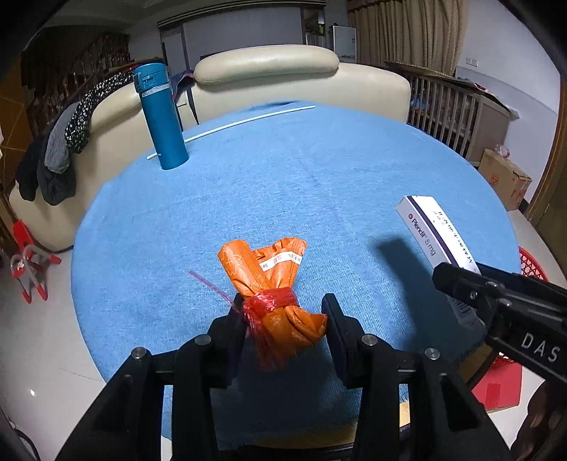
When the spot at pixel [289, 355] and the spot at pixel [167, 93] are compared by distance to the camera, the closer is the spot at pixel [289, 355].
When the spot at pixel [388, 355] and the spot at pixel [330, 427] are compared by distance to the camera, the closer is the spot at pixel [388, 355].
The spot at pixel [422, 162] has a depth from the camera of 340 mm.
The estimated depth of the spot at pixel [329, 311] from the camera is 103 mm.
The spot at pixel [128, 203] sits 306 mm from the camera.
